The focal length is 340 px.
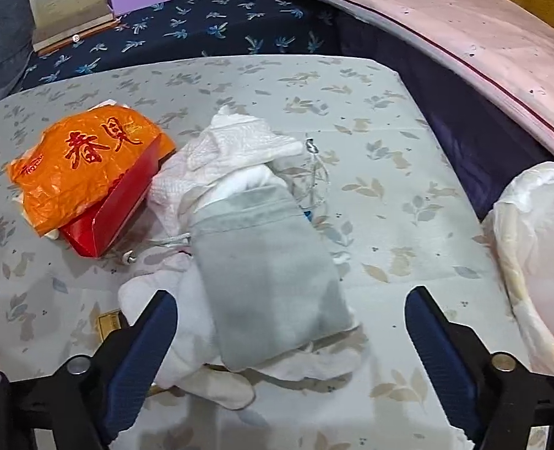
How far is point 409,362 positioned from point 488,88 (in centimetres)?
36.8

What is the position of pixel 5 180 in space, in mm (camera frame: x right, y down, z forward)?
(-301, -43, 286)

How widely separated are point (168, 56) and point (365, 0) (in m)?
0.383

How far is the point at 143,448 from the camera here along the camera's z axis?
0.151 m

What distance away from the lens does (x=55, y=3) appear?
1.969ft

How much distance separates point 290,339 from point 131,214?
0.146 metres

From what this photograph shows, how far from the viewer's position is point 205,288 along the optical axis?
160 mm

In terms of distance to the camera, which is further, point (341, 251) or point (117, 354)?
point (341, 251)

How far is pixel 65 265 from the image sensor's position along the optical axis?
0.730 ft

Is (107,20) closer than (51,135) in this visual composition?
No

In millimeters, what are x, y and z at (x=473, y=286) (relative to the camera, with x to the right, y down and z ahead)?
(134, 44, 203)

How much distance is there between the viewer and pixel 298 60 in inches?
16.22

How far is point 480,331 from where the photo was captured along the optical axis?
18.4cm

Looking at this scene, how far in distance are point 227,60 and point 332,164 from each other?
0.791 ft

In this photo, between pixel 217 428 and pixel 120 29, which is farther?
pixel 120 29

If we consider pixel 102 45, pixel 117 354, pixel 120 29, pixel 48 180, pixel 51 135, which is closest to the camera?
pixel 117 354

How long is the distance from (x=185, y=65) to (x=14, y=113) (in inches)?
11.16

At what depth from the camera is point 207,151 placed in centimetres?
22.6

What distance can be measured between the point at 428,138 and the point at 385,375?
0.770 feet

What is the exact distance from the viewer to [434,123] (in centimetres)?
64.7

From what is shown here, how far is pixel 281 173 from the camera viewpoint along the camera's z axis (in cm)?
23.4

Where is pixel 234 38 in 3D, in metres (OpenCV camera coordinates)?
(-0.092, -0.382, 0.625)

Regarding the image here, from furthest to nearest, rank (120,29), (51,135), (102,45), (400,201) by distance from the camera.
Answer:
(120,29) > (102,45) > (400,201) > (51,135)
